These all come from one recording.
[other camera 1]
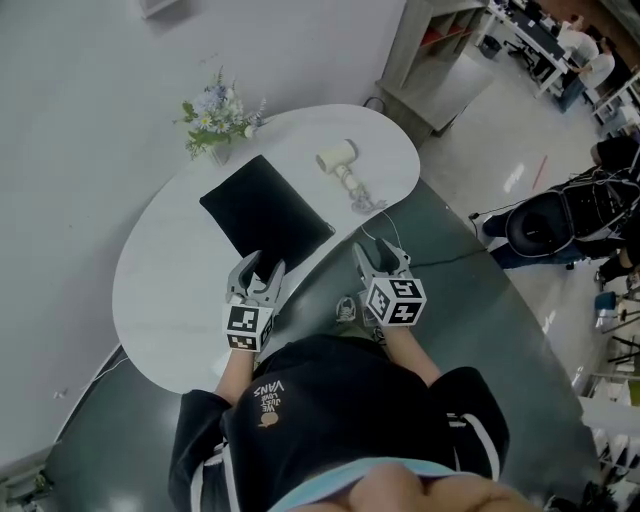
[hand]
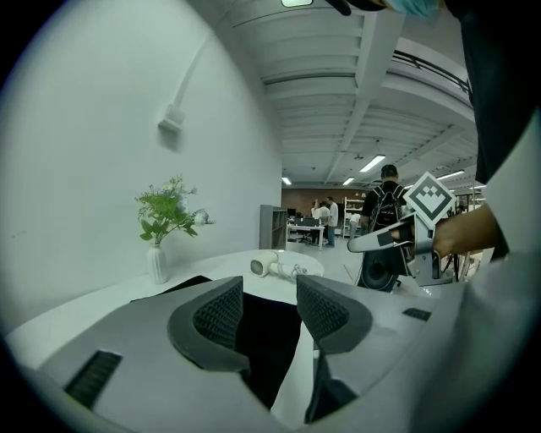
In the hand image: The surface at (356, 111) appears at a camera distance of five feet.
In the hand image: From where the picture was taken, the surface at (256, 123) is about four feet away.
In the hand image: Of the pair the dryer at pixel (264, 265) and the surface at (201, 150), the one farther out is the surface at (201, 150).
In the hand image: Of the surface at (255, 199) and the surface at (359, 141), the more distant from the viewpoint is the surface at (359, 141).
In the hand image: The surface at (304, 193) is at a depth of sixteen feet.
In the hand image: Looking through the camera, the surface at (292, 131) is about eight feet away.
